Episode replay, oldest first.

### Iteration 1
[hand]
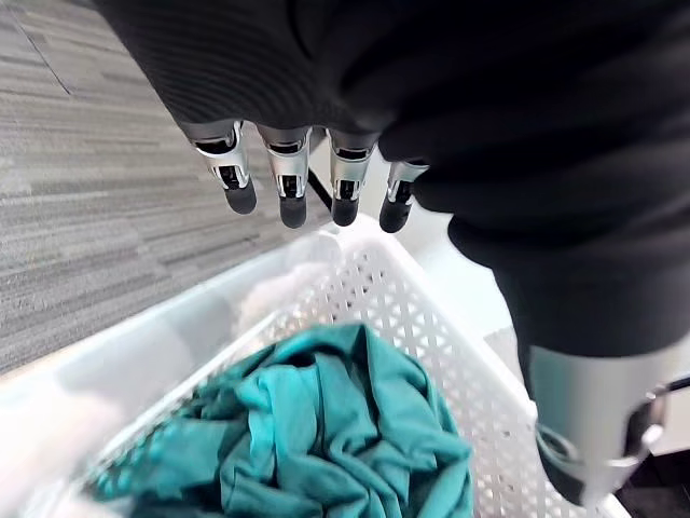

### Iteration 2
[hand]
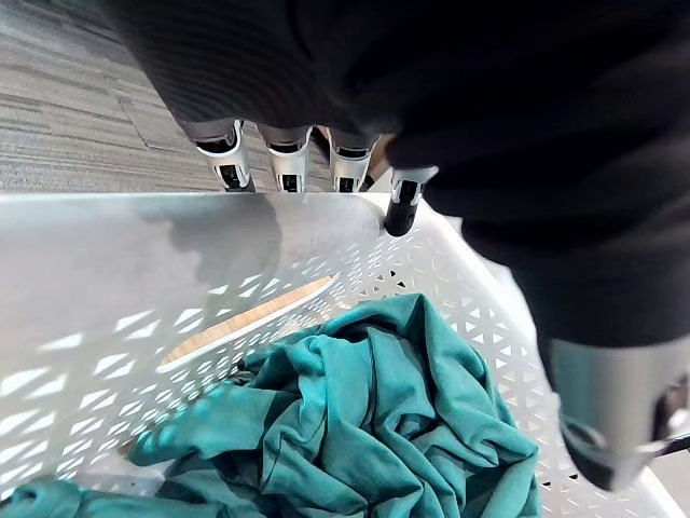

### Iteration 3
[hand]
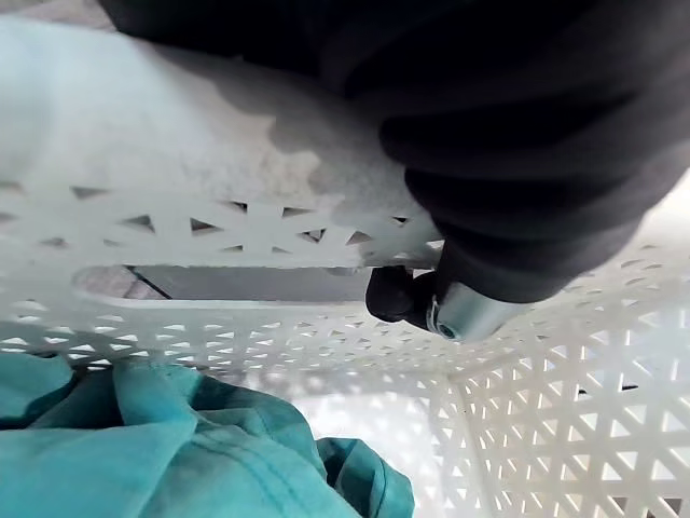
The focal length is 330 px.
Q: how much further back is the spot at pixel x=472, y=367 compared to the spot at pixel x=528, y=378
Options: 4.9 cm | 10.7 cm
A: 4.9 cm
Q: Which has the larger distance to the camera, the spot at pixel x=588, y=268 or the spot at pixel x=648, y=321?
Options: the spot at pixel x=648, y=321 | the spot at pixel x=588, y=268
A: the spot at pixel x=648, y=321
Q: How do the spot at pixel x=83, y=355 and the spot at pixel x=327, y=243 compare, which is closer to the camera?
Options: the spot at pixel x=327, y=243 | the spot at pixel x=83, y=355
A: the spot at pixel x=327, y=243
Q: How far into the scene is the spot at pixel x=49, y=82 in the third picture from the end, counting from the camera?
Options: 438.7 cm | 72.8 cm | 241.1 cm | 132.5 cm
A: 72.8 cm
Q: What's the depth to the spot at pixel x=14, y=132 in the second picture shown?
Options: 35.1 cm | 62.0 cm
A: 62.0 cm
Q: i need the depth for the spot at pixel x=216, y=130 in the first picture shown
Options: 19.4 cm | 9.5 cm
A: 9.5 cm
